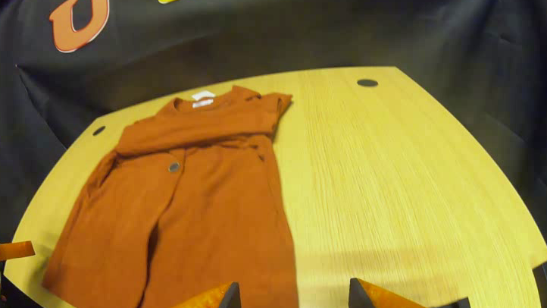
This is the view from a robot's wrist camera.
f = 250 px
Prompt: What distance is the surface at 464,145 from the camera at? Measure in inches. Return JSON.
Response: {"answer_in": 14.5}

Prompt: Could you check which is nearer to the camera, the surface at 353,306 or the surface at 154,128? Return JSON.
Response: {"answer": "surface at 353,306"}

Prompt: In this picture, how far from the camera is the surface at 204,33? Measure in inches. Return JSON.
Response: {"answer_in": 24.8}

Prompt: So how far is the surface at 464,145 from the surface at 221,218? Measure in inches. Return JSON.
Response: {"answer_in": 18.2}

Prompt: In terms of distance from the camera, does the surface at 87,143 exceed the surface at 492,266? Return JSON.
Response: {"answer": true}

Prompt: Report the depth value at the surface at 221,218. Measure in inches. Return JSON.
Response: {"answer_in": 12.6}

